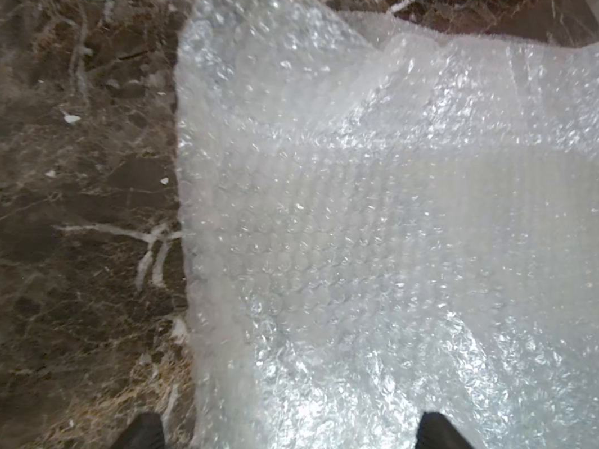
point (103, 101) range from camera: 8.1 in.
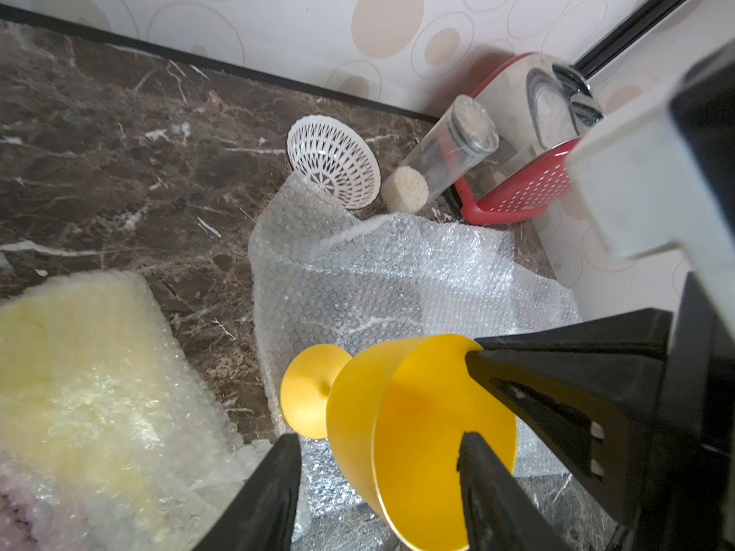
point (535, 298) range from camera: 21.3 in.
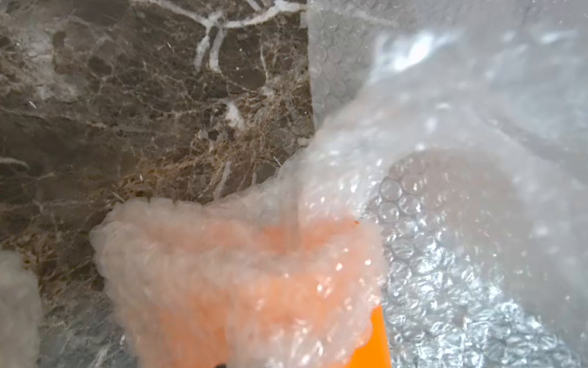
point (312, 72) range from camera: 8.4 in.
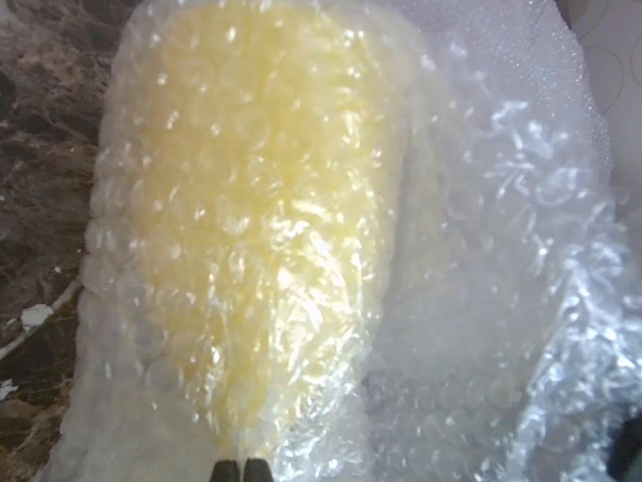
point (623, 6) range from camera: 25.0 in.
